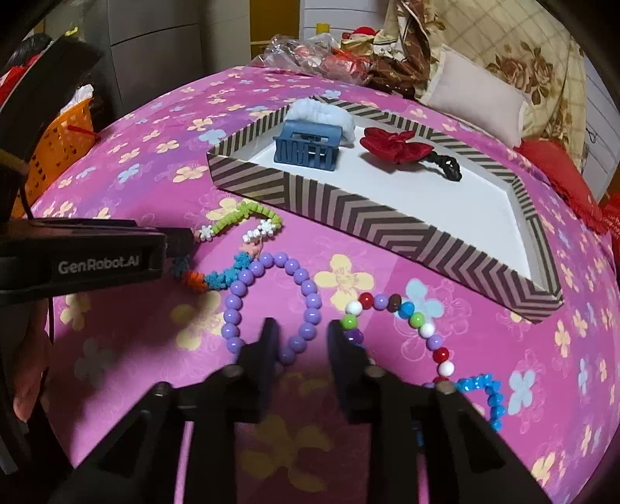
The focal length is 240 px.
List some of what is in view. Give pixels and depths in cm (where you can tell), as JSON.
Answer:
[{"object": "purple bracelet", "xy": [271, 302]}, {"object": "bedspread", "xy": [155, 162], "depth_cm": 24.6}]

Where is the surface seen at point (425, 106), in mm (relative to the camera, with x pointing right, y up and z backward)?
(447, 561, -609)

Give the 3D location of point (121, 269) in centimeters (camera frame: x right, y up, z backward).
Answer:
(-6.7, -0.2, -7.1)

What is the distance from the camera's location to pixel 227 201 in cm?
19.5

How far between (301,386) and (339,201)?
115mm

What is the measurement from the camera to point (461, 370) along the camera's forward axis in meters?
0.113

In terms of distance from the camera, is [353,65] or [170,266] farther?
[353,65]

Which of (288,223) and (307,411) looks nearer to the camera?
(307,411)

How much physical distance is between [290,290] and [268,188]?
0.080 meters

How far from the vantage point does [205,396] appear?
0.205ft

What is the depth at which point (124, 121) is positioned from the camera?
408 millimetres

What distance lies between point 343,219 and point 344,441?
138 mm

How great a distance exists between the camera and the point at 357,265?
0.159 meters

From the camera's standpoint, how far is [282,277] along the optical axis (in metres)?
0.151

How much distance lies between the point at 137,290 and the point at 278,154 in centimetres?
17.8

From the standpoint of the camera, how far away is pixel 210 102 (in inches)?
15.90

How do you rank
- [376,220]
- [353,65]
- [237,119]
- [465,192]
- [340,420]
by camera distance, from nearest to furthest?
[340,420]
[376,220]
[465,192]
[237,119]
[353,65]

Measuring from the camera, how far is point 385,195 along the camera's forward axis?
0.205 m
